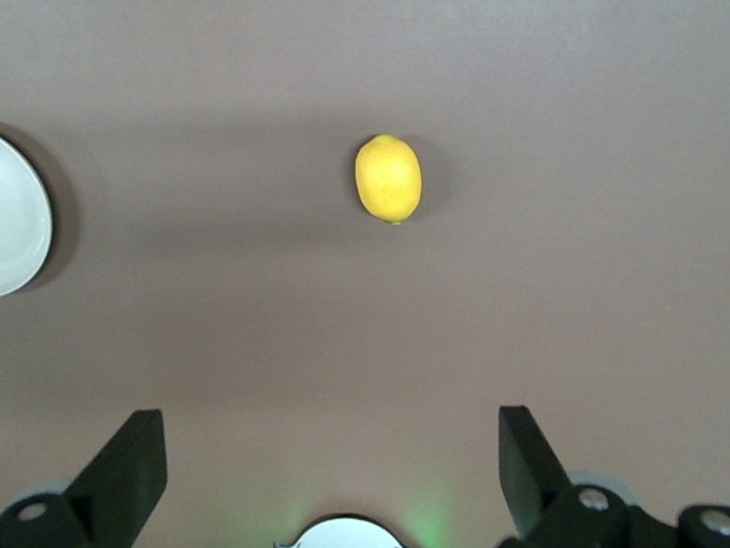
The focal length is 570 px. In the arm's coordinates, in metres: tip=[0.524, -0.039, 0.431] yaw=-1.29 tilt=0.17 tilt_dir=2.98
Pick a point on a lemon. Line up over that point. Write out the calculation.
Lemon: at (388, 175)
Spot straight below the gripper: (384, 163)
Offset right in the picture ≈ 0.004 m
Offset up in the picture ≈ -0.011 m
Picture right, in the arm's axes = (cos(yaw), sin(yaw)) = (cos(-1.29), sin(-1.29)) = (0.277, -0.961)
Picture up, in the arm's axes = (-sin(yaw), cos(yaw)) = (0.961, 0.277)
Move = offset right × picture right + offset up × picture up = 0.004 × (0.277, -0.961) + (-0.011) × (0.961, 0.277) = (-0.009, -0.007) m
Target = tip + move = (0.524, -0.039) + (-0.009, -0.007) = (0.515, -0.046) m
Distance to move = √((-0.009)² + (-0.007)²) = 0.011 m
Lined up before the move (within 0.02 m)? 0.011 < 0.02, so yes
